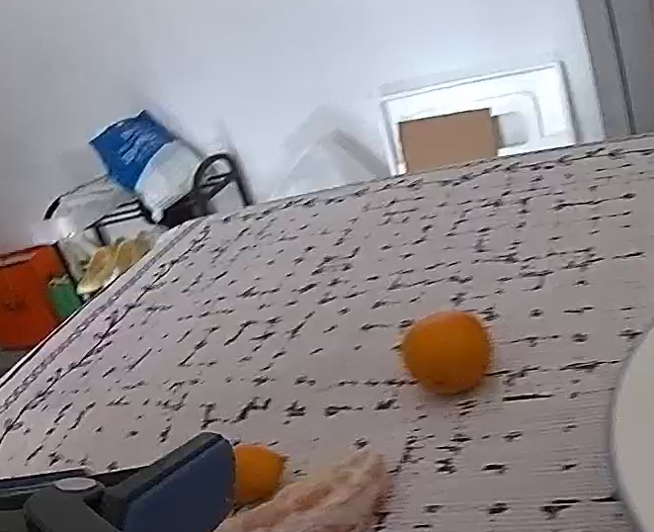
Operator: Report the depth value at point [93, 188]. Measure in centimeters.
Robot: I'd say 215.6 cm.
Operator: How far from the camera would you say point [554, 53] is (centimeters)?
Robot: Estimated at 162.4 cm.
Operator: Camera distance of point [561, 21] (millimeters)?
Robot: Roughly 1584 mm from the viewpoint.
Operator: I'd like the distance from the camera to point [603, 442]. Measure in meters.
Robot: Its depth is about 0.247 m.
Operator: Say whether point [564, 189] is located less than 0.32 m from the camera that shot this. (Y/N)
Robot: N.
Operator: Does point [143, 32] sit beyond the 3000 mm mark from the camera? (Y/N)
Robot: N.
